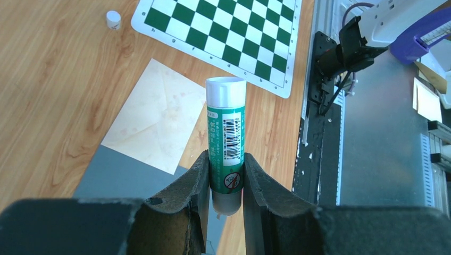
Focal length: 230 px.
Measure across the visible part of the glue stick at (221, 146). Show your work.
Real size ≈ 1.8 cm
Endpoints: (208, 146), (243, 146)
Size in the image = 243 - 208 = 35 px
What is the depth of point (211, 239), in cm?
36.1
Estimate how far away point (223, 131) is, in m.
0.11
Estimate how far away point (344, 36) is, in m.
0.46
